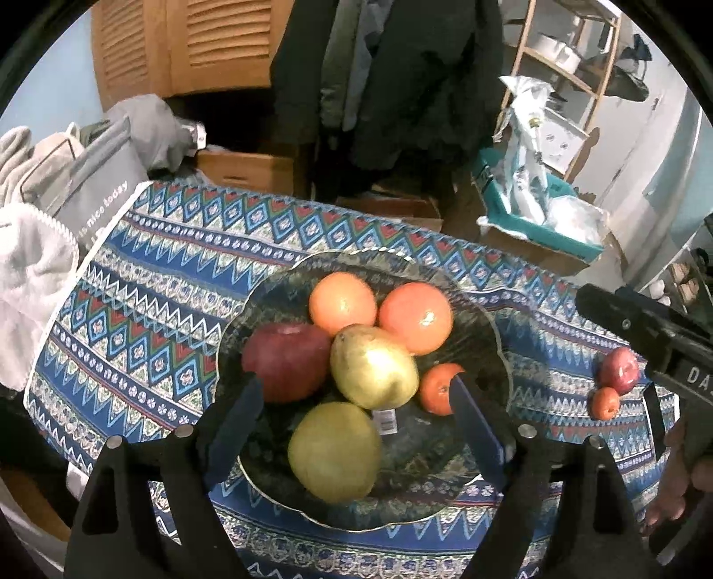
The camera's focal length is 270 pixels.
Input: Before I do anything, I need to know how wide the red apple seen at (288,363) is. (Unit: cm)
Output: Around 6.6 centimeters
Input: Tell me the distance from the viewpoint to the red apple seen at (288,363). (Unit: cm)
Output: Around 18.6 centimeters
Input: Say the depth of the dark patterned bowl seen at (486,321). (Unit: cm)
Output: Around 23.0 centimeters
